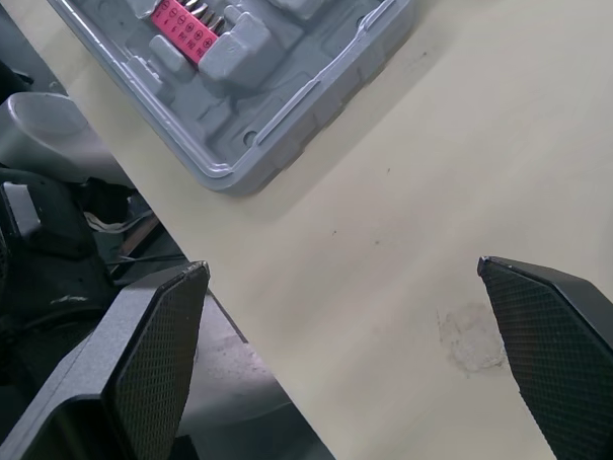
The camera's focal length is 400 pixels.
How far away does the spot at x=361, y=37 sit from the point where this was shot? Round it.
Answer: Around 0.15 meters.
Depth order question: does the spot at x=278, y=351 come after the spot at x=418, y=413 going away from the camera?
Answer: Yes.
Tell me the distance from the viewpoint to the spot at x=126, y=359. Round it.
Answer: Around 0.06 meters.
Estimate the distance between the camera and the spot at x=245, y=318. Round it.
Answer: Around 0.17 meters.
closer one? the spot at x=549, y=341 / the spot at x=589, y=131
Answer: The spot at x=549, y=341.
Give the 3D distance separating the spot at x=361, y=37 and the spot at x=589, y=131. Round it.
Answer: Around 0.09 meters.
